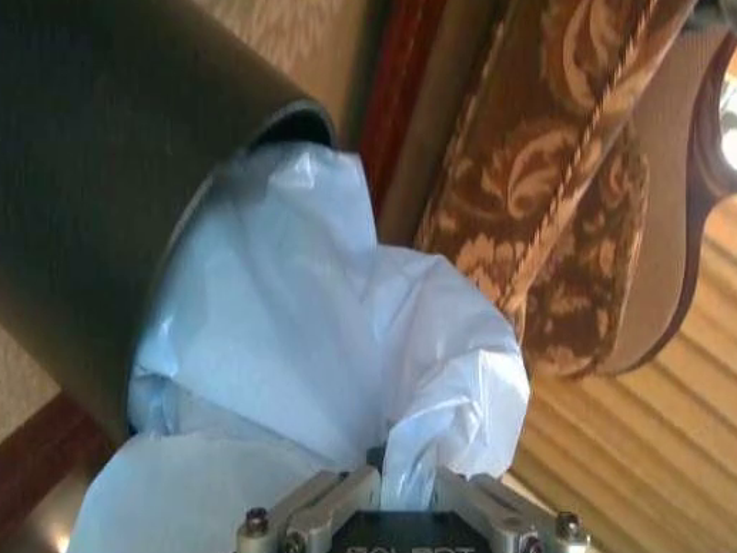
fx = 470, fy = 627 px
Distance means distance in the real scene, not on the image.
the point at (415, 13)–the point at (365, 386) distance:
66.3 centimetres
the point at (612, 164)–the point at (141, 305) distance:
129.2 centimetres
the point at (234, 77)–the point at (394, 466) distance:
18.5 centimetres
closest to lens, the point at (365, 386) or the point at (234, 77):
the point at (365, 386)
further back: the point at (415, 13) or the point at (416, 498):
the point at (415, 13)
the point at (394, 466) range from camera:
16.8 centimetres
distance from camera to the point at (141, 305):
22.3 centimetres
